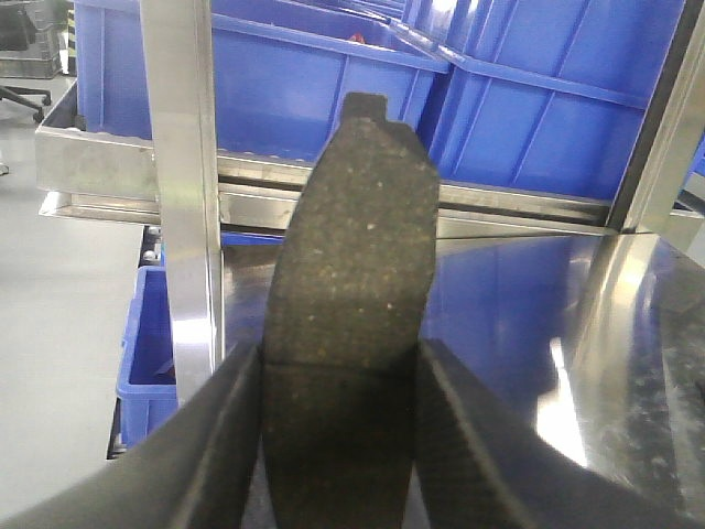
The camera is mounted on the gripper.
1. Compare the depth of the spot at (523,508) and the spot at (52,378). Which is farther?
[a] the spot at (52,378) [b] the spot at (523,508)
a
2. Say the depth of the spot at (517,495).
[a] 0.037 meters [b] 0.065 meters
b
3. Report the depth value at the spot at (585,27).
[a] 0.717 meters [b] 1.490 meters
a
4. Length of the straight line joining the spot at (523,508) and the spot at (585,27)?
[a] 0.784 meters [b] 0.496 meters [c] 1.237 meters
a
5. If I'm looking through this camera, how far away is the spot at (607,162)?
[a] 1.425 meters [b] 0.829 meters
b
6. How far off is the spot at (686,300) from whoever took this picture?
[a] 0.914 meters [b] 0.633 meters
b
